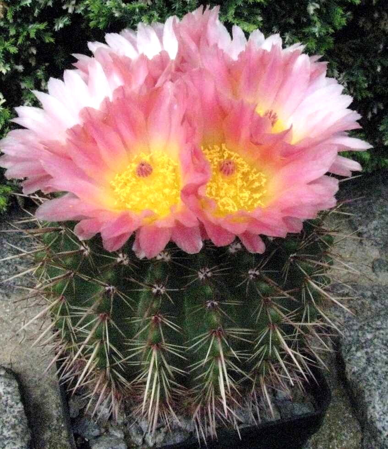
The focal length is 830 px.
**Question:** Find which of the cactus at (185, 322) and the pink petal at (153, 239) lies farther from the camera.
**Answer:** The cactus, it's more distant.

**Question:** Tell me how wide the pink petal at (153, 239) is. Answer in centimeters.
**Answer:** 1.0cm

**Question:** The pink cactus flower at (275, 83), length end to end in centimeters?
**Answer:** Best guess, 7.3cm.

